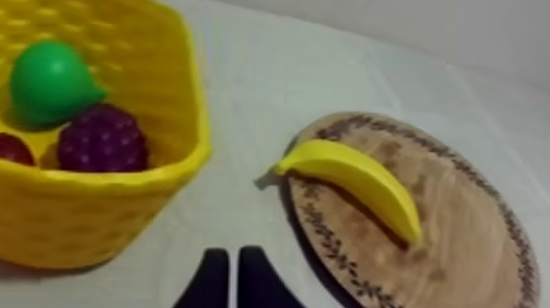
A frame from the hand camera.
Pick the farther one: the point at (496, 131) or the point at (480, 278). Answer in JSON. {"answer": "point at (496, 131)"}
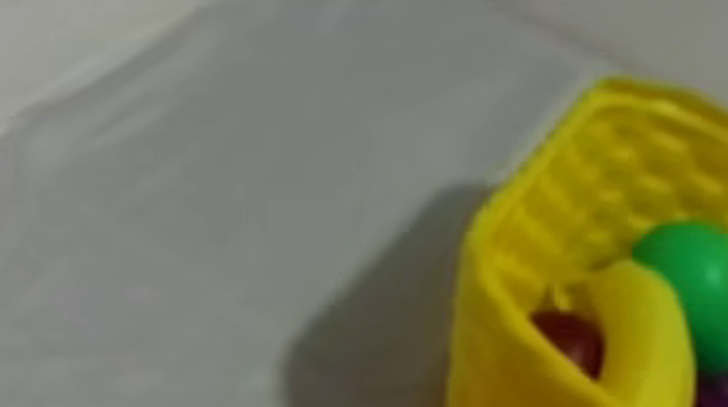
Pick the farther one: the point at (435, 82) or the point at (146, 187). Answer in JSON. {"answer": "point at (435, 82)"}
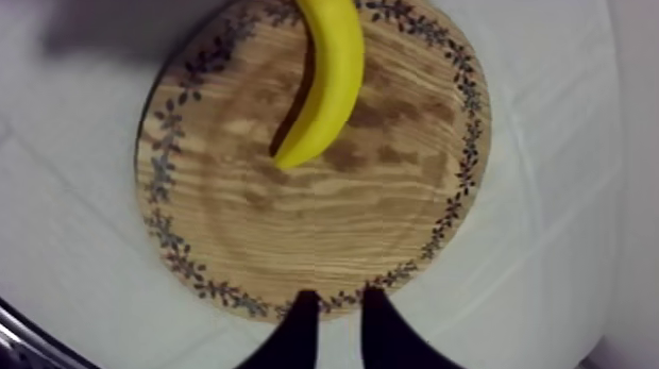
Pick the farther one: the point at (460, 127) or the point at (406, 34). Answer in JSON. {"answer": "point at (460, 127)"}
